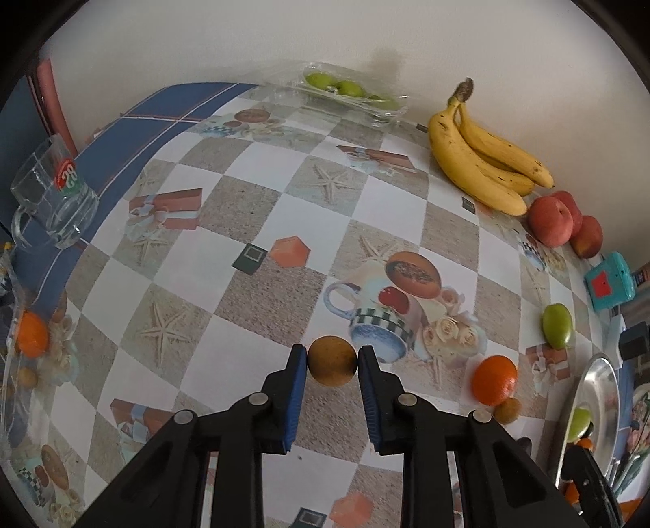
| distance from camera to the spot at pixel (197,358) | 15.4 cm |
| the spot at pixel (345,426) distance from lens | 14.9 cm |
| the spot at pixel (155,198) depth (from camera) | 20.2 cm |
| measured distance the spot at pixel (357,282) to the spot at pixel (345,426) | 10.8 cm |
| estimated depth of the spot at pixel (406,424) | 6.5 cm |
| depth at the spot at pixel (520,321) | 20.2 cm |
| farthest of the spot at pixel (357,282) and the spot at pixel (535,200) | the spot at pixel (535,200) |
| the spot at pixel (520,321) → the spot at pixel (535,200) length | 19.4 cm |
